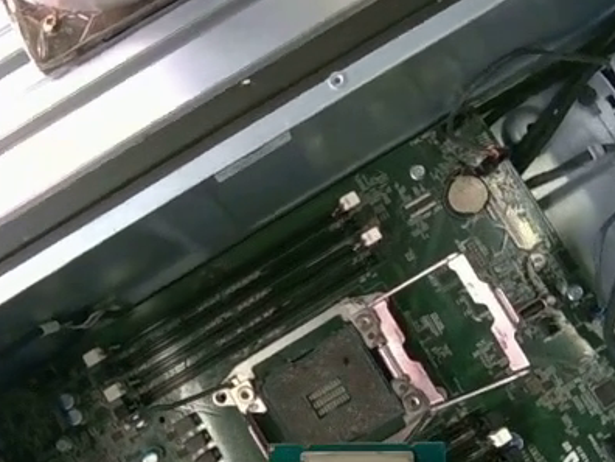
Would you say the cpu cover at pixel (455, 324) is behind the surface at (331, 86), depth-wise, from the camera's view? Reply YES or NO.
YES

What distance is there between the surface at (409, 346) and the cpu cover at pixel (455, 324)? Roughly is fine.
about 3 centimetres

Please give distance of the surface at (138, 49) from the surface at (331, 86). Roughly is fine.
about 22 centimetres

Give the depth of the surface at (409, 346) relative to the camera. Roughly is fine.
about 31 centimetres

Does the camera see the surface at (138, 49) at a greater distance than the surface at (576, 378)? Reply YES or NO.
YES

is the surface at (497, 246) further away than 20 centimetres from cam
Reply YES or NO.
YES

